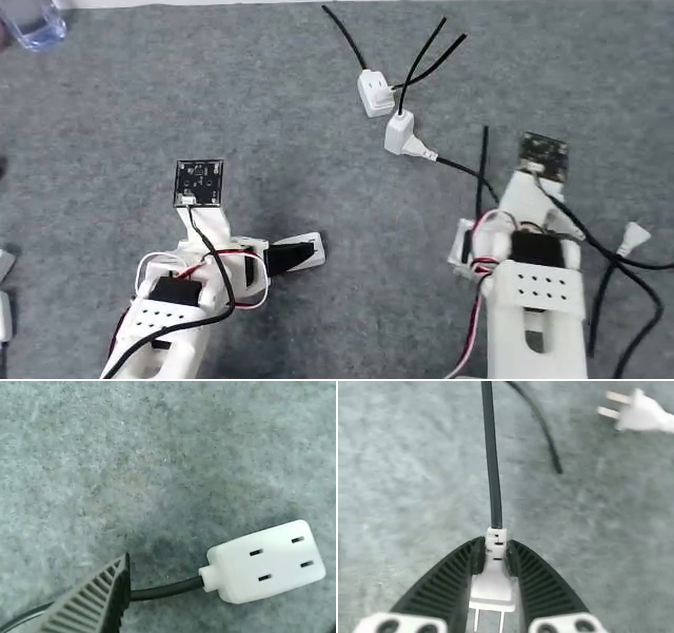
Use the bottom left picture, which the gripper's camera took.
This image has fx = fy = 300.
distance camera to the point at (49,400)	16.4 centimetres.
distance camera to the white outlet socket near (263,560)	14.1 centimetres.
distance camera to the point at (325,538)	16.9 centimetres.
distance camera to the point at (5,627)	13.7 centimetres.
distance camera to the point at (231,474)	16.8 centimetres.
